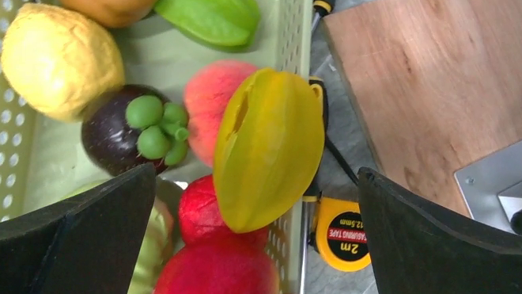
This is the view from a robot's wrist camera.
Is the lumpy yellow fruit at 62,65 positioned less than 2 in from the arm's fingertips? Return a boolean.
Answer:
false
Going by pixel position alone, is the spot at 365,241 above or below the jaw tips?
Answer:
The spot at 365,241 appears below the jaw tips in the image.
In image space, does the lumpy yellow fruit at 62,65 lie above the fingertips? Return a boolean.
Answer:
True.
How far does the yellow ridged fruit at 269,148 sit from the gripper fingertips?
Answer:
3.2 cm from the fingertips.
